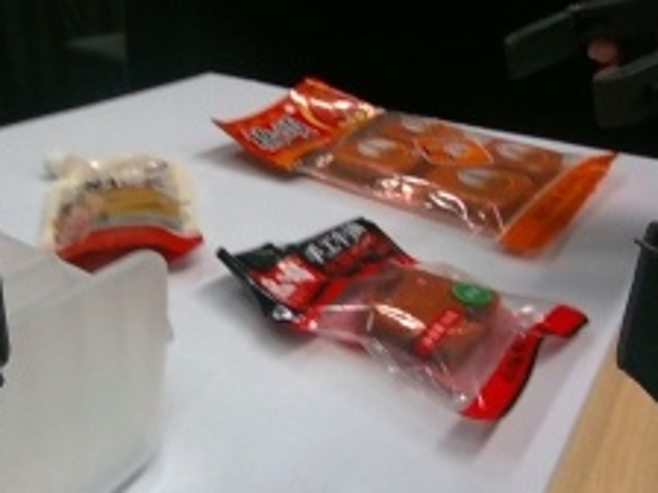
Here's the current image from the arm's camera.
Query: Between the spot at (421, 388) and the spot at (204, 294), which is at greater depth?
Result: the spot at (204, 294)
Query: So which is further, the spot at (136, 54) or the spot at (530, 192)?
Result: the spot at (136, 54)
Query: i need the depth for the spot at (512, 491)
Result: 23 centimeters
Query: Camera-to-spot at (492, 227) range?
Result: 41 centimeters
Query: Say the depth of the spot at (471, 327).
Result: 28 centimeters
